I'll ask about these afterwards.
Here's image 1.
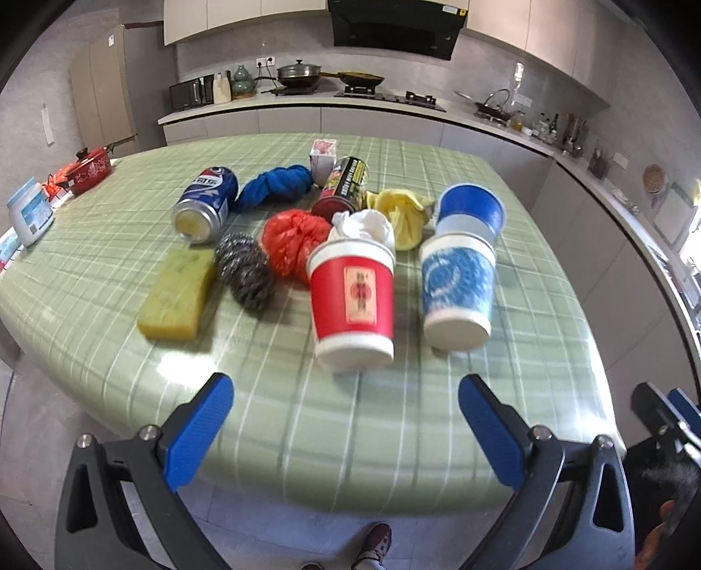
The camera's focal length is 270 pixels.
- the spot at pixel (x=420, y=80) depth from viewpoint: 146 cm
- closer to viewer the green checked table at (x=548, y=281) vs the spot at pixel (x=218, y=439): the spot at pixel (x=218, y=439)
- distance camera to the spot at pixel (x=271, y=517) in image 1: 69 cm
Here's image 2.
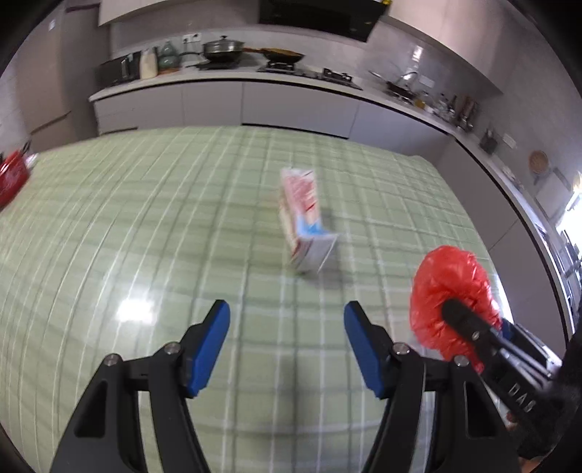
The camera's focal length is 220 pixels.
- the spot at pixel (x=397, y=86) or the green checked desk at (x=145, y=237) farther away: the spot at pixel (x=397, y=86)
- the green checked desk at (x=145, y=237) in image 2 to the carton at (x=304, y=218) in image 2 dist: 17 cm
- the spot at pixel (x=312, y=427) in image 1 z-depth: 16 cm
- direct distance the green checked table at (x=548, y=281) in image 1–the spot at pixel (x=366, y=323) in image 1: 27 cm
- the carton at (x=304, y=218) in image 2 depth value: 18 cm
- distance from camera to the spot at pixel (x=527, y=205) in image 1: 156 cm
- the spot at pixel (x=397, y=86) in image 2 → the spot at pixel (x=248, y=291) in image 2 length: 190 cm
